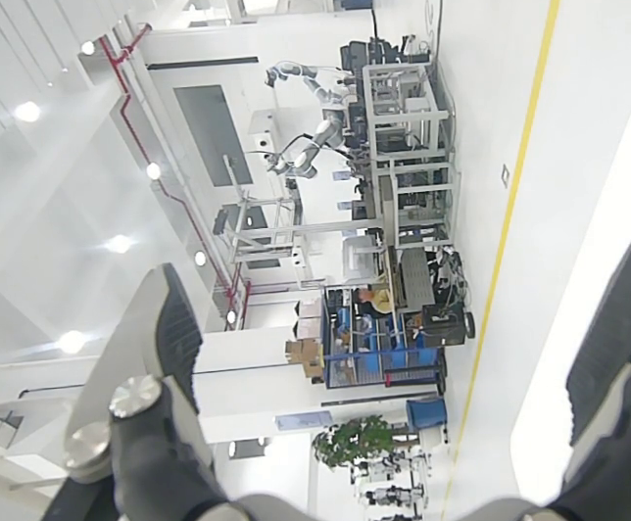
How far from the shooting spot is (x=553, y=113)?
6.072 ft

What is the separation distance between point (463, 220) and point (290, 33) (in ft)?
13.655

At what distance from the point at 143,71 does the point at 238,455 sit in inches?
246.09

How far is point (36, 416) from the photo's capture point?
19.299 feet

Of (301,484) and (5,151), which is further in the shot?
(301,484)

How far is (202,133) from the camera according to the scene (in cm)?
729.2

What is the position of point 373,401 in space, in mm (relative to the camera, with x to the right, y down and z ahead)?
(822, 1830, 5789)

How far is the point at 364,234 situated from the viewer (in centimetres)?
480.4

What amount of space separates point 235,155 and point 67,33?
112.37 inches

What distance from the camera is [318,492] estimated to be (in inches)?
291.38

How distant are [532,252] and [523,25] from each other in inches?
48.03

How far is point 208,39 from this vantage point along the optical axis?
6.535 metres

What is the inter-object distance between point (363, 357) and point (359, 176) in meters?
2.371

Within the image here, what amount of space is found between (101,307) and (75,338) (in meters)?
0.486

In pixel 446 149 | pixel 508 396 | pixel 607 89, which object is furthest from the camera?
pixel 446 149

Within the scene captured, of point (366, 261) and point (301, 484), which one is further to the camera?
point (301, 484)

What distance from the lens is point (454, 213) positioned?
13.814 feet

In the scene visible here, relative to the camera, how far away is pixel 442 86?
415.0 centimetres

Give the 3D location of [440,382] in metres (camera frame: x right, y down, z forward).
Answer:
(1.677, 1.584, 5.605)

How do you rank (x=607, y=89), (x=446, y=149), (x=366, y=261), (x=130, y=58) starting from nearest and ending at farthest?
(x=607, y=89) → (x=446, y=149) → (x=366, y=261) → (x=130, y=58)

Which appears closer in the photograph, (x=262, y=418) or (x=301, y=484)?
(x=262, y=418)

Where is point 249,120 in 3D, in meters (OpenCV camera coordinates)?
(-0.950, -2.180, 6.884)

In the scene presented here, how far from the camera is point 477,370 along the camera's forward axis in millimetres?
3822
